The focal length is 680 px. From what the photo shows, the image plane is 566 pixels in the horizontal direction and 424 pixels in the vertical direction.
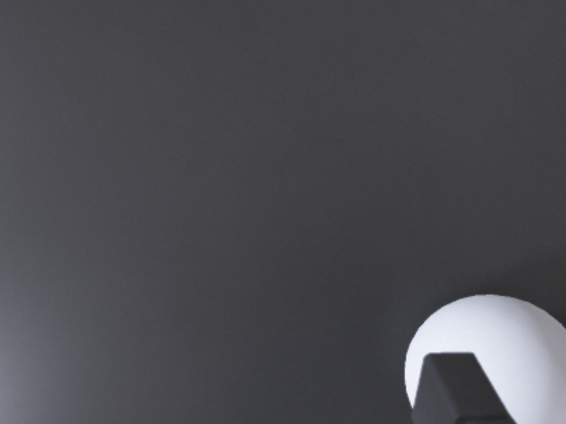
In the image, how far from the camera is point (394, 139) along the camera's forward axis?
23.0cm

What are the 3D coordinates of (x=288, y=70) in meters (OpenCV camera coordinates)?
(0.001, -0.047, 0.232)

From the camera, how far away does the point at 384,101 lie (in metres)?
0.23

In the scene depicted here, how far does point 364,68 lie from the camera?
23.0 cm

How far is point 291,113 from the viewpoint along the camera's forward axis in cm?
23.2

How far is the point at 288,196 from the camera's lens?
23.3 centimetres

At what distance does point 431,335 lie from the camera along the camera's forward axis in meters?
0.20

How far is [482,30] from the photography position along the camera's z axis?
0.745 ft

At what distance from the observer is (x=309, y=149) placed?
0.761 feet

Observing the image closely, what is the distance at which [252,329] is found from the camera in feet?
0.77

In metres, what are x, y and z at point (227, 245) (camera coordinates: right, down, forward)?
(-0.019, 0.012, 0.234)
